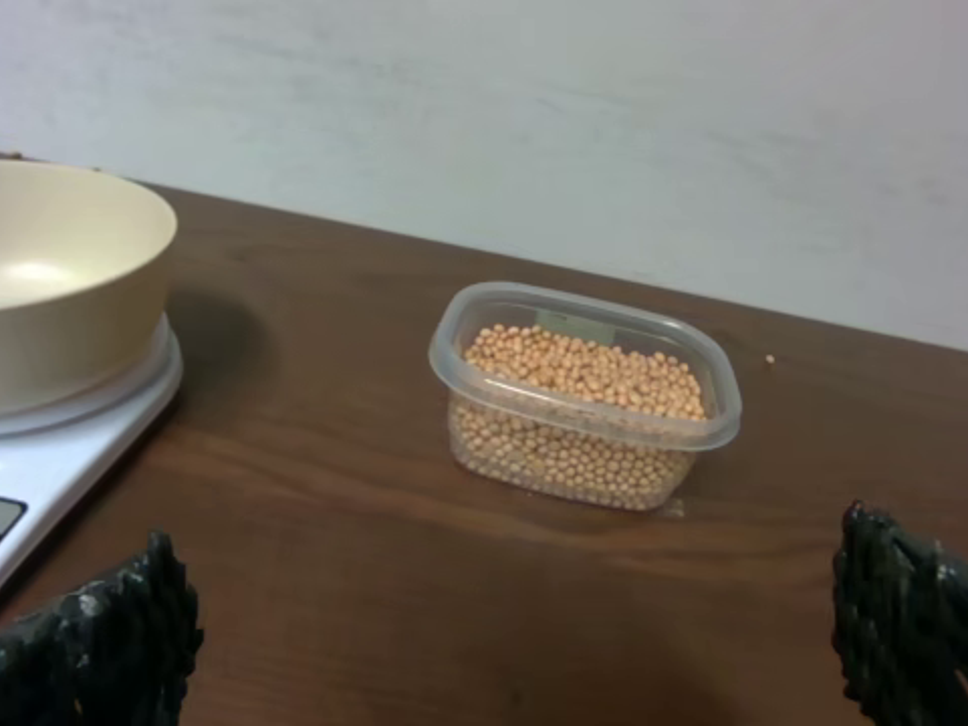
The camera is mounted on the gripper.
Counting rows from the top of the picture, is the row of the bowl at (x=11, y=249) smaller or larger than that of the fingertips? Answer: The row number is smaller for the bowl at (x=11, y=249).
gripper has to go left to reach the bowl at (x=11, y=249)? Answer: Yes.
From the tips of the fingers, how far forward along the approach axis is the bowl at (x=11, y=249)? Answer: 27.5 cm more.
